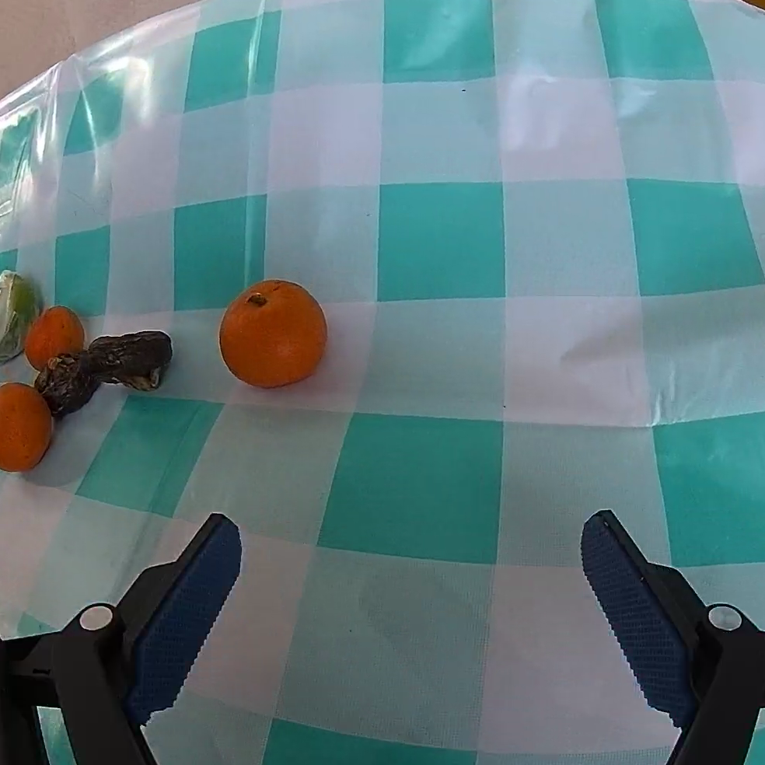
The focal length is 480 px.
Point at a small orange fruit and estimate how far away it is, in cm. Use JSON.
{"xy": [273, 335], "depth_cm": 17.5}
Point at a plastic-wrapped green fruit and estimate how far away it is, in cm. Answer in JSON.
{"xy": [9, 306], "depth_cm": 21.8}
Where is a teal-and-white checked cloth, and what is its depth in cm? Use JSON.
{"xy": [627, 243], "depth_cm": 18.3}
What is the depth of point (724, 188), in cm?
16.8
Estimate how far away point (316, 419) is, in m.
0.182
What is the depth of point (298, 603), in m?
0.133
